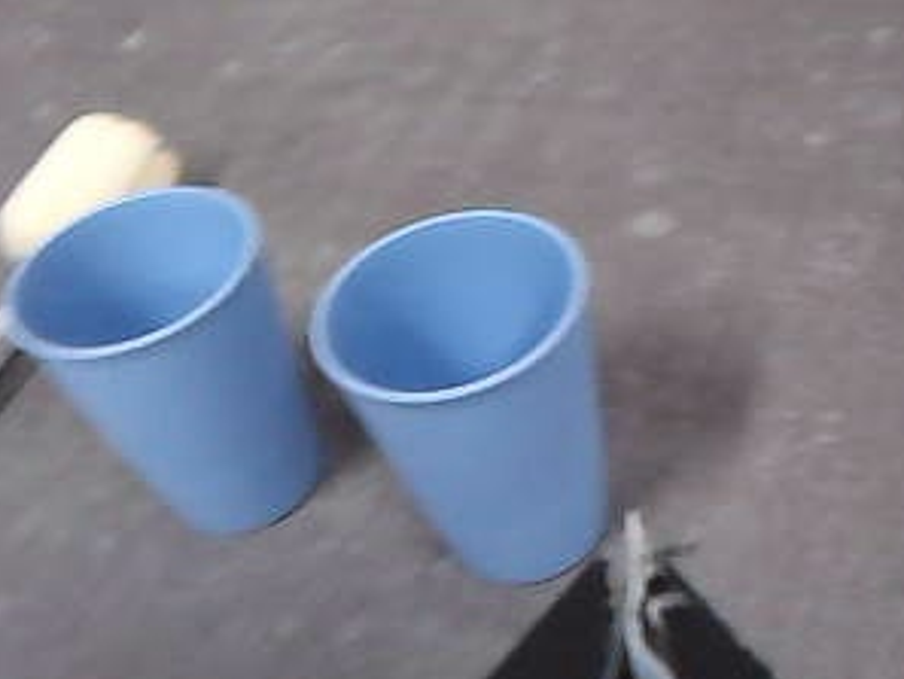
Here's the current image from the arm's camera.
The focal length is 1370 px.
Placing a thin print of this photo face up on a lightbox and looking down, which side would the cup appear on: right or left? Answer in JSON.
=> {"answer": "left"}
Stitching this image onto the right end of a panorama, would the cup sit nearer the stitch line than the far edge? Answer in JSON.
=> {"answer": "yes"}
